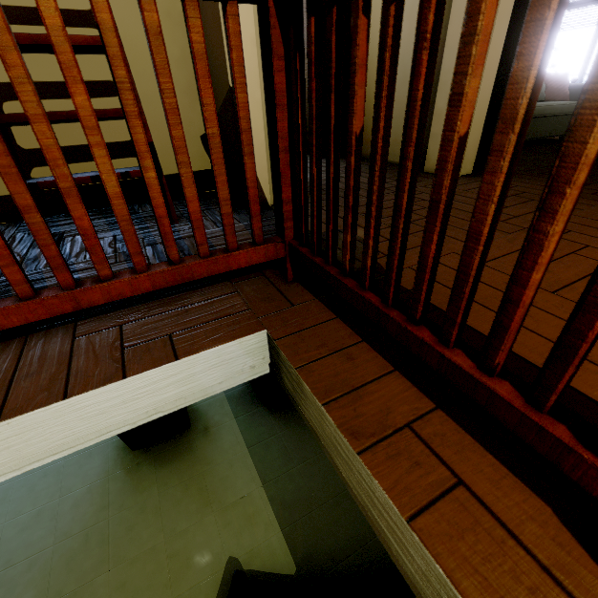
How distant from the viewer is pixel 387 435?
0.68 metres

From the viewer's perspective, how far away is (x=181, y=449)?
387cm

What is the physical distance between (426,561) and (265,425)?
3.87m

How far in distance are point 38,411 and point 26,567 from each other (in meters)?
3.69

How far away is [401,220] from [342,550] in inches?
136

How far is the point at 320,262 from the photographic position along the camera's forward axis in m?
1.02

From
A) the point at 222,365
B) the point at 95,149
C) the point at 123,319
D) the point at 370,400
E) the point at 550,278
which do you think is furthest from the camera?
the point at 550,278

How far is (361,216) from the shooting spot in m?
1.95

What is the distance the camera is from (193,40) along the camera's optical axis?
802mm

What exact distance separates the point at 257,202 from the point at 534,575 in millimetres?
1111

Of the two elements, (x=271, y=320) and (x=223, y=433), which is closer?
(x=271, y=320)

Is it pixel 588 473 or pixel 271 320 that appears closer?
pixel 588 473

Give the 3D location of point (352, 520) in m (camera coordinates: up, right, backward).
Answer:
(-2.28, 0.54, -3.14)

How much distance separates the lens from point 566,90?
422 centimetres

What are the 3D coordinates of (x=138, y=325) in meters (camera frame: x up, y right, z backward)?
(-0.09, -0.56, -1.06)

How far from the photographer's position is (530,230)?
0.45 metres

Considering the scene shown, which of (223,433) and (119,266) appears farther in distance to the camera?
(223,433)

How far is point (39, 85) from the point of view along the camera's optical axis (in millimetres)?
1918

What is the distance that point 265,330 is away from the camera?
1013 mm

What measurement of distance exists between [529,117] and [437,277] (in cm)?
89

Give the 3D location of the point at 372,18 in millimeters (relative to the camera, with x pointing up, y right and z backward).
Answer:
(2887, 752, -3162)

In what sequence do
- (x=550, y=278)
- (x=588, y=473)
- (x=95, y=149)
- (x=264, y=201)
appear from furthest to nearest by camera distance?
(x=264, y=201), (x=550, y=278), (x=95, y=149), (x=588, y=473)

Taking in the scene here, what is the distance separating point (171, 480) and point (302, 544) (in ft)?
5.42
